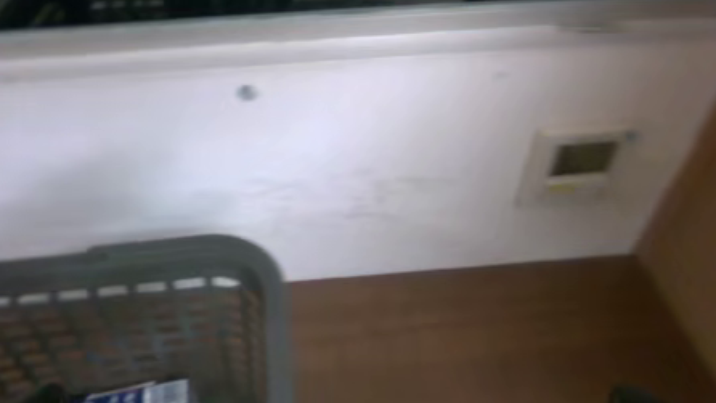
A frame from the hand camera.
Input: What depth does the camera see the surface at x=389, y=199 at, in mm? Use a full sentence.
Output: The surface at x=389, y=199 is at a depth of 697 mm.
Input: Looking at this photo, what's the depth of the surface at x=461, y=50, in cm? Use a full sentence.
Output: Along the camera's viewing axis, the surface at x=461, y=50 is 56.9 cm out.
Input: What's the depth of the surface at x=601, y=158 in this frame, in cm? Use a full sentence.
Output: The estimated depth of the surface at x=601, y=158 from the camera is 69.5 cm.
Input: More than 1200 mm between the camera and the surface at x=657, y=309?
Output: no
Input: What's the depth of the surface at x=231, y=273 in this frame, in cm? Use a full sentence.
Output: The distance between the lens and the surface at x=231, y=273 is 48.1 cm.
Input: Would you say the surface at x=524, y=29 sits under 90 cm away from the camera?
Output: yes
